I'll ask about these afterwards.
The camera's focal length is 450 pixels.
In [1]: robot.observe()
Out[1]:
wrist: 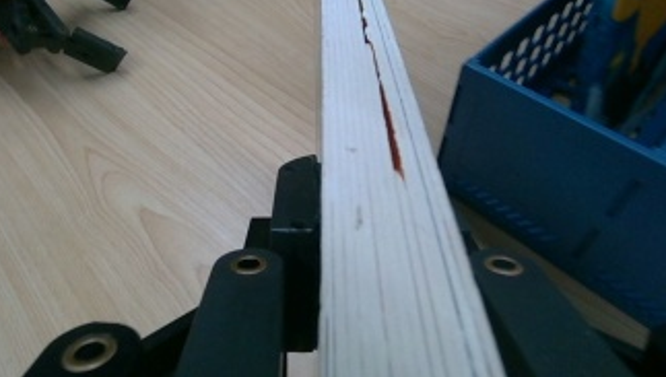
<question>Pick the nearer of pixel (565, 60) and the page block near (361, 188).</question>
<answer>the page block near (361, 188)</answer>
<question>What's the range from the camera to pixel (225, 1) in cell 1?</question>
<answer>406 millimetres</answer>
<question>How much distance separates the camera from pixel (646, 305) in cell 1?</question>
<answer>215 millimetres</answer>
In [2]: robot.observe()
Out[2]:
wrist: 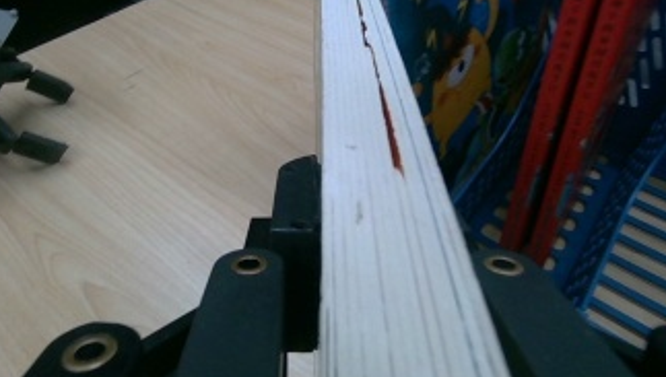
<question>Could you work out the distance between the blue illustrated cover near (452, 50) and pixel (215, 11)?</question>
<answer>428 millimetres</answer>
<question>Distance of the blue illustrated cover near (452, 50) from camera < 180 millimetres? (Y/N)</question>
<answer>N</answer>
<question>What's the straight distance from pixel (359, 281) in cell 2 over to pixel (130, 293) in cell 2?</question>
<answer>306 millimetres</answer>
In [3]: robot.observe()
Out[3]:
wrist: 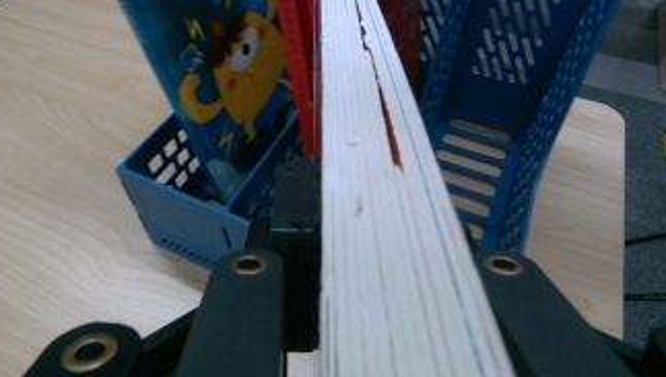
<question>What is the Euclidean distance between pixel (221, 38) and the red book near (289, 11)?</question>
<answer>83 millimetres</answer>
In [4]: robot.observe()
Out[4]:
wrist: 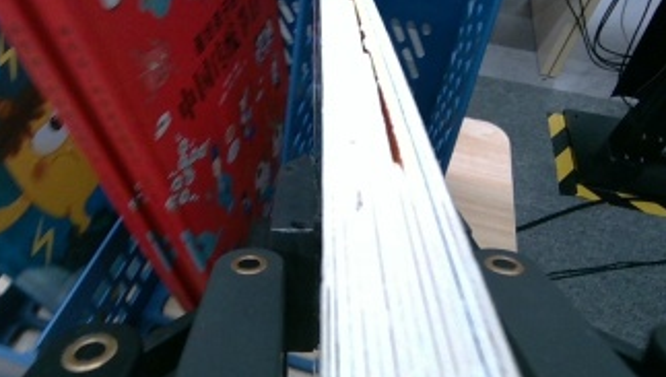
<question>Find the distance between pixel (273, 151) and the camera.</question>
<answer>331 millimetres</answer>
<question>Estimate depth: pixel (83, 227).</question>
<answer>262 millimetres</answer>
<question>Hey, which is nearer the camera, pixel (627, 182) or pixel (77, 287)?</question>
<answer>pixel (77, 287)</answer>
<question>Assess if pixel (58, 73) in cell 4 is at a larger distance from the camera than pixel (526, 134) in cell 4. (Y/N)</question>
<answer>N</answer>
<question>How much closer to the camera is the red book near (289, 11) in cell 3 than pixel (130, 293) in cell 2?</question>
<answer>106 millimetres</answer>
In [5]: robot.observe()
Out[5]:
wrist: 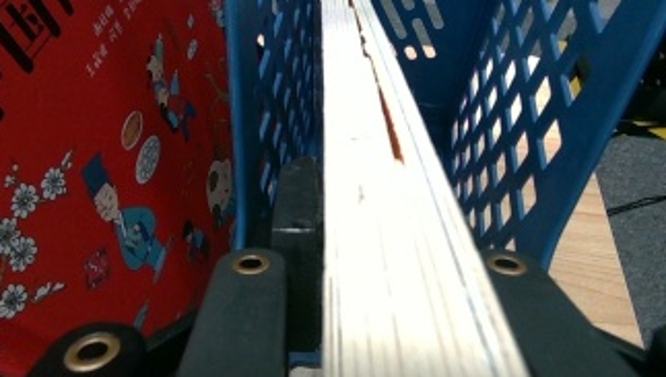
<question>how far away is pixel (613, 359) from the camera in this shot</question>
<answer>58 millimetres</answer>
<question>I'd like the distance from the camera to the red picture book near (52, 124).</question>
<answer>96 millimetres</answer>
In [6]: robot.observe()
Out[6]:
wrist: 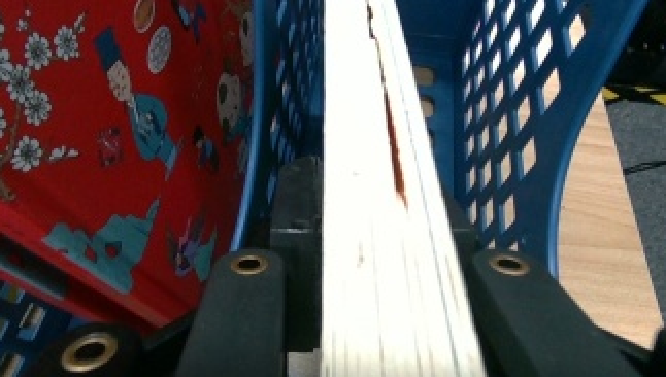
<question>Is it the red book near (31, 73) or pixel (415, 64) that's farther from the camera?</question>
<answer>pixel (415, 64)</answer>
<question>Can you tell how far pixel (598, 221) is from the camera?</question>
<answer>228 millimetres</answer>
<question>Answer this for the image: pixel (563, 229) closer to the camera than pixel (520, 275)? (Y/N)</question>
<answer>N</answer>
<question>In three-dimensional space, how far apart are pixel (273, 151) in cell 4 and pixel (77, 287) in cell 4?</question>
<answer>160 millimetres</answer>
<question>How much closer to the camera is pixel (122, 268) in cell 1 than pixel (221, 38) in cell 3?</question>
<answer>42 millimetres</answer>
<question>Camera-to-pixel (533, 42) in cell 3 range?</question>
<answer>372 millimetres</answer>
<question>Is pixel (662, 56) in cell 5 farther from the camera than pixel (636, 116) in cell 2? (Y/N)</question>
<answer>Y</answer>
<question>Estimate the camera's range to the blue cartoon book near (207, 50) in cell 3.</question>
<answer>275 millimetres</answer>
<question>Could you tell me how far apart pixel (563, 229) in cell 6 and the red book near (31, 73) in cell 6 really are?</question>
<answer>226 millimetres</answer>
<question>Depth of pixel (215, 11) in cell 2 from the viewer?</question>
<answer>602 millimetres</answer>
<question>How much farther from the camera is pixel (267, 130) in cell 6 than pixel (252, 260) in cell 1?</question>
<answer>36 millimetres</answer>
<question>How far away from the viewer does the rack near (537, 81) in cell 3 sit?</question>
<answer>395 millimetres</answer>
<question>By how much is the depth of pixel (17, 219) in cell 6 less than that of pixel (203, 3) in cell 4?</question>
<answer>119 millimetres</answer>
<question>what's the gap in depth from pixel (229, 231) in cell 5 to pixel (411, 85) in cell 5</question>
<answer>56 millimetres</answer>
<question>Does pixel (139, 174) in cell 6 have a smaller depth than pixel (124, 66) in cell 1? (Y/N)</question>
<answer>Y</answer>
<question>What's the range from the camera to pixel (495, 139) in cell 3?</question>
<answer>430 millimetres</answer>
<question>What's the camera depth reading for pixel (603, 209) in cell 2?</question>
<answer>378 millimetres</answer>
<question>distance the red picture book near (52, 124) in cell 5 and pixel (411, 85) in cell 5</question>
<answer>199 millimetres</answer>
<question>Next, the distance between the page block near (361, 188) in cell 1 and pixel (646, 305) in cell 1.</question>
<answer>198 millimetres</answer>
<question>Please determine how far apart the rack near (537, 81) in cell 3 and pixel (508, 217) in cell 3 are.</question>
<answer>133 millimetres</answer>
